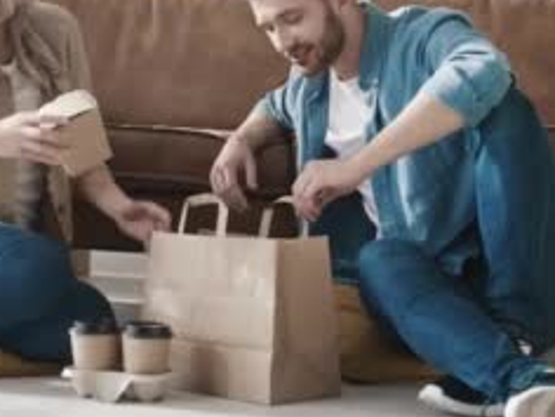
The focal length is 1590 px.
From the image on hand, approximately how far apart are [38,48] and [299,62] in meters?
0.54

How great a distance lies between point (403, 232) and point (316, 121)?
0.27 m

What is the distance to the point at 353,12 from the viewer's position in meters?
2.77

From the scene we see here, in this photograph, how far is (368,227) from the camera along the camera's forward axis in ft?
9.80

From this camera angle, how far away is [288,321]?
2.56m

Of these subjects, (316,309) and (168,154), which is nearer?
(316,309)

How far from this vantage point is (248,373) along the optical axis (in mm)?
2577

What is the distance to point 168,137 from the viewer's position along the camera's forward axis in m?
3.54

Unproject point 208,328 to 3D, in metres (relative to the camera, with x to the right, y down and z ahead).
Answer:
(-0.12, 0.20, 2.64)

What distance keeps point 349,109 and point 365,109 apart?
5cm

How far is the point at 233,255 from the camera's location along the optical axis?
2.57m

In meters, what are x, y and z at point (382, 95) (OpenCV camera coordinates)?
(0.18, -0.19, 2.73)

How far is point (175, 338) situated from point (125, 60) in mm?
1477

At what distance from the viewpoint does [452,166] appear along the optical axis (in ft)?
8.93

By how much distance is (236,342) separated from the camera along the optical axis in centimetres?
260

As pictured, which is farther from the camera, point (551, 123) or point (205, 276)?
point (551, 123)

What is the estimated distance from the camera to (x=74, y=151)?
9.03 feet

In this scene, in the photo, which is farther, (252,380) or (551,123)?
(551,123)

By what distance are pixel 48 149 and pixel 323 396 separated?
0.63 meters

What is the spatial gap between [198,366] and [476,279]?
0.51 meters

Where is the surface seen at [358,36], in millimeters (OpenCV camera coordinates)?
(142, -301, 2776)
